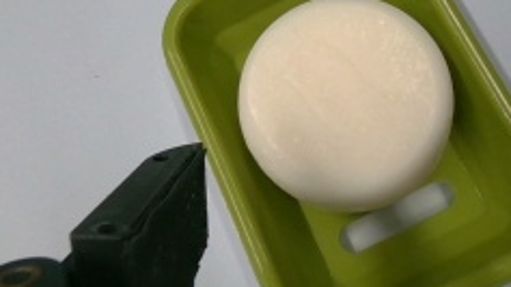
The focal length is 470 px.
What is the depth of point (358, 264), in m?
0.160
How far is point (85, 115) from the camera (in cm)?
19.4
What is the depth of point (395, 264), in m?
0.154
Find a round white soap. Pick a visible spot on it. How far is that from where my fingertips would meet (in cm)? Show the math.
Where the fingertips would meet: pixel (355, 165), depth ≈ 11.2 cm
Round white soap: pixel (346, 100), depth ≈ 13.4 cm
Ahead = object depth - fingertip depth = 13.4 - 11.2 = 2.2 cm
Right of the fingertips ≈ -0.1 cm
Down from the fingertips ≈ -1.7 cm
Distance = √(ahead² + right² + down²) = √(2.2² + (-0.1)² + (-1.7)²) = 2.8 cm
